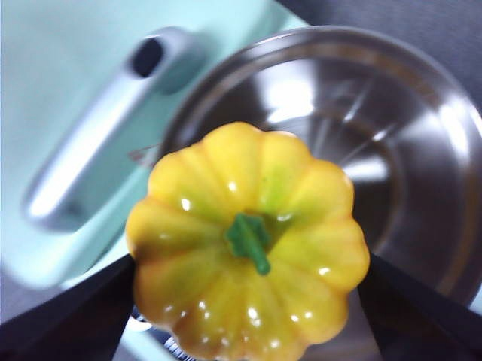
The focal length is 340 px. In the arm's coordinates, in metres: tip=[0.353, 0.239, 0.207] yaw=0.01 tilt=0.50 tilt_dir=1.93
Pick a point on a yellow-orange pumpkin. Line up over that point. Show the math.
Yellow-orange pumpkin: pixel (248, 240)
Where the gripper would land: (249, 260)
Gap right in the picture ≈ 0.006 m
Gap up in the picture ≈ 0.011 m
Picture right, in the arm's axes = (cos(yaw), sin(yaw)) = (cos(0.01), sin(0.01)) = (1.000, 0.010)
Picture up, in the arm's axes = (-sin(yaw), cos(yaw)) = (-0.010, 1.000)
Move = gap right * picture right + gap up * picture up = 0.006 * (1.000, 0.010) + 0.011 * (-0.010, 1.000) = (0.006, 0.011) m
Target = tip + move = (0.353, 0.239) + (0.006, 0.011) = (0.359, 0.250) m
Distance to move = sqrt(0.006^2 + 0.011^2) = 0.013 m
Lined up to begin with (within 0.02 m)? 0.013 < 0.02, so yes
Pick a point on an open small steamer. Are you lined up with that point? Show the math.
Open small steamer: pixel (407, 150)
Where the gripper would land: (249, 260)
Gap right in the picture ≈ 0.072 m
Gap up in the picture ≈ 0.051 m
Picture right, in the arm's axes = (cos(yaw), sin(yaw)) = (cos(0.01), sin(0.01)) = (1.000, 0.010)
Picture up, in the arm's axes = (-sin(yaw), cos(yaw)) = (-0.010, 1.000)
Move = gap right * picture right + gap up * picture up = 0.072 * (1.000, 0.010) + 0.051 * (-0.010, 1.000) = (0.071, 0.052) m
Target = tip + move = (0.353, 0.239) + (0.071, 0.052) = (0.424, 0.291) m
Distance to move = sqrt(0.071^2 + 0.052^2) = 0.088 m
Lined up (within 0.02 m)? 0.088 >= 0.02, so no
